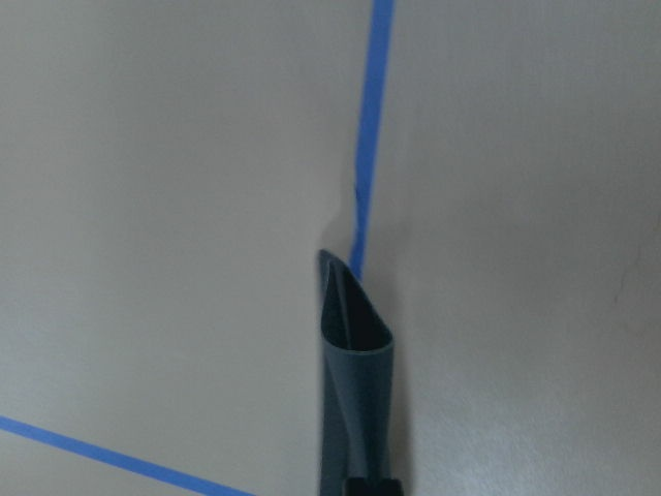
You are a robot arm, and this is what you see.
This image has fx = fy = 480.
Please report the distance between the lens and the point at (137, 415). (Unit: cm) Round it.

30cm

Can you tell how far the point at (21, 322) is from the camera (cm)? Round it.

32cm

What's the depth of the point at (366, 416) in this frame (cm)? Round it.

15cm

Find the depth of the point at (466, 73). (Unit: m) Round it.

0.22m

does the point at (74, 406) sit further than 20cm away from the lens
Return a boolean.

True

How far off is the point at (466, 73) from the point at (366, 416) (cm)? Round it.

16cm

